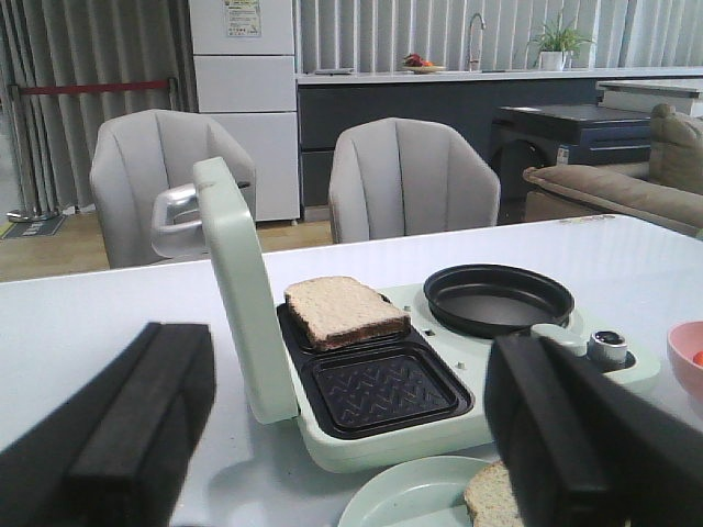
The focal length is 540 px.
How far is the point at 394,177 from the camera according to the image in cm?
150.7

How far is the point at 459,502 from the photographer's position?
0.426 m

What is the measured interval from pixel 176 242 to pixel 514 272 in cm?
45.0

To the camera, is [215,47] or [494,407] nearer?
[494,407]

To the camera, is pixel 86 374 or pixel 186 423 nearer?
pixel 186 423

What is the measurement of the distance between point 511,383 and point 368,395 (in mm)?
392

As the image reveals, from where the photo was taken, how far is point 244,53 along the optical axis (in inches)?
122.07

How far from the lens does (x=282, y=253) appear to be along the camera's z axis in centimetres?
94.4

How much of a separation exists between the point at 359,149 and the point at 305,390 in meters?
1.056

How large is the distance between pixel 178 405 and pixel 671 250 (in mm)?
1056

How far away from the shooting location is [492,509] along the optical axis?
39.9cm

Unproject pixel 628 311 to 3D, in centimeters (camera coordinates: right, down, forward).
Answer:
(37.8, 9.9, 74.3)

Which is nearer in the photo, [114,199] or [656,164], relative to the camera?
[114,199]

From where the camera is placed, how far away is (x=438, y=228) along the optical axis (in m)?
1.517

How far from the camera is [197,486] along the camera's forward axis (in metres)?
0.443

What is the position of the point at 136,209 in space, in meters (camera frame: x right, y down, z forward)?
(-0.648, -0.090, 1.626)

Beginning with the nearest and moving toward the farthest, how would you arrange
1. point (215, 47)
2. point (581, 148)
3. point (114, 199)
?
point (114, 199) → point (581, 148) → point (215, 47)

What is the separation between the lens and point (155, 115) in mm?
1701

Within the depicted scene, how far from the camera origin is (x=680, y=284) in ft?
2.707

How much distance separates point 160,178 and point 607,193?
1392 mm

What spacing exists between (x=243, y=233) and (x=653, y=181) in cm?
191.7

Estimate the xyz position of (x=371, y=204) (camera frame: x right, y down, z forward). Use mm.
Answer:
(53, -94, 1474)

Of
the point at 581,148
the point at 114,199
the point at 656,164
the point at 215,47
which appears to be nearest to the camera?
the point at 114,199
